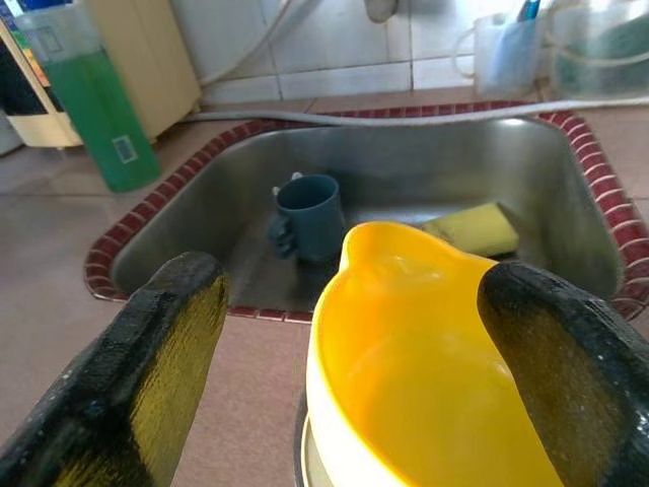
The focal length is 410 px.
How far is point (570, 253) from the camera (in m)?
0.35
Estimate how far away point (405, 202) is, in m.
0.56
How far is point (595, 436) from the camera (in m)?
0.07
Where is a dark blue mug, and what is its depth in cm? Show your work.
Location: (307, 228)
Endpoints: (303, 258), (313, 175)
Span in the image = sqrt((313 - 303)**2 + (258 - 175)**2) = 84 px
Real span ~ 10.9 cm
Depth = focal length * real span / span in the image = 410 * 10.9 / 84 = 53.2 cm
